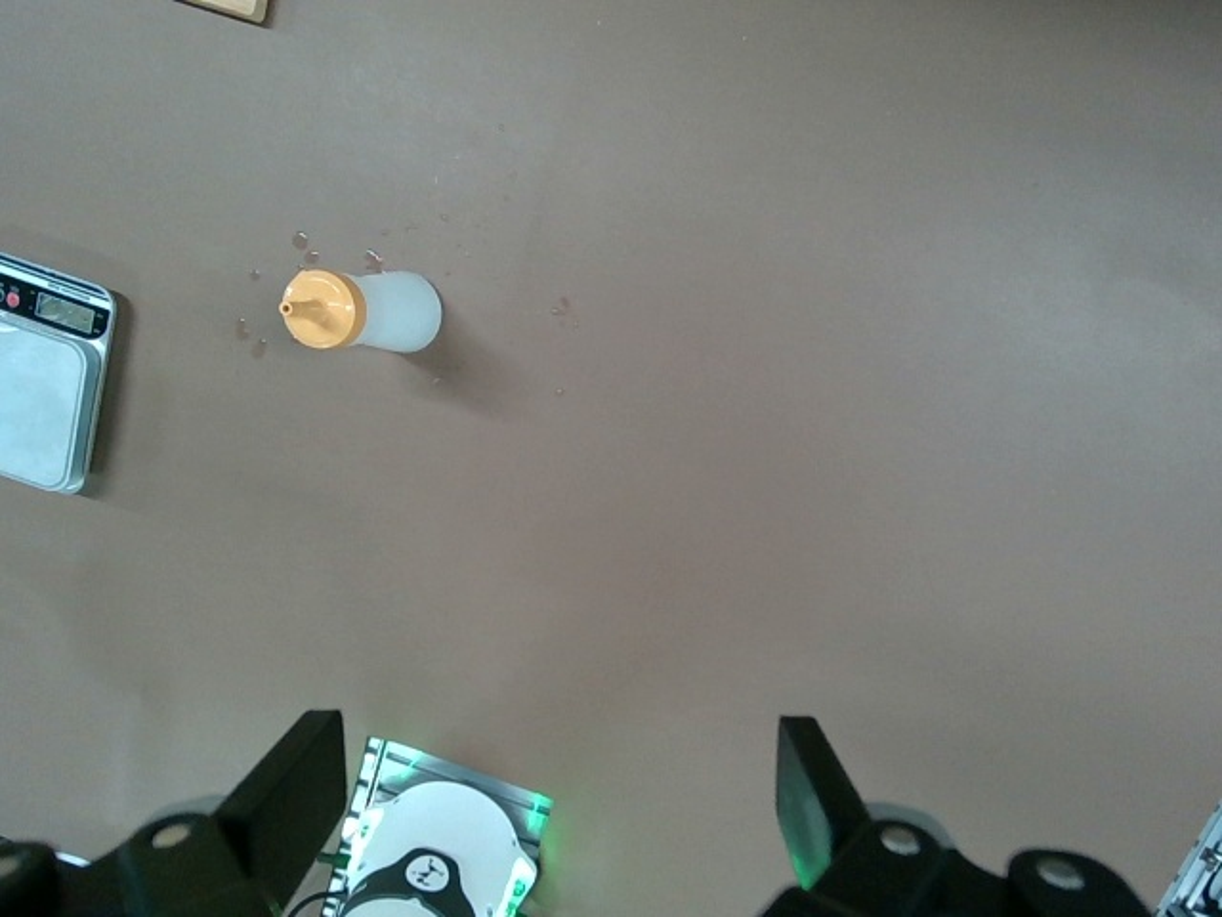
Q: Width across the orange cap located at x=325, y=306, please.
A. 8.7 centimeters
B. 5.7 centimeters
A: B.
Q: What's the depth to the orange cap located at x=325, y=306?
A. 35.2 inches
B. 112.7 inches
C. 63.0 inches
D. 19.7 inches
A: D.
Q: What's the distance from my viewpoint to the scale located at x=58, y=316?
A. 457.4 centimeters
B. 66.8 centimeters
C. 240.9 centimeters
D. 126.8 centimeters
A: B.
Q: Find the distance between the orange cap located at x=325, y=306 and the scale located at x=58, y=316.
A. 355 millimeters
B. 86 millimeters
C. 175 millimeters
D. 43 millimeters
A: A.
